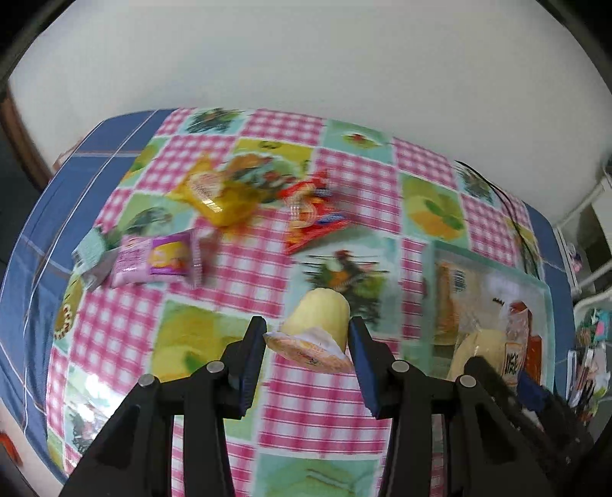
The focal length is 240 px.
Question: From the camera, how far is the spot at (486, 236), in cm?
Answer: approximately 29.5 cm

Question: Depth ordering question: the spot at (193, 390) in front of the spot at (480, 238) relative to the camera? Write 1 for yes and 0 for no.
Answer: 1

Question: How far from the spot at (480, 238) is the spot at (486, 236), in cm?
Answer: approximately 1.8 cm

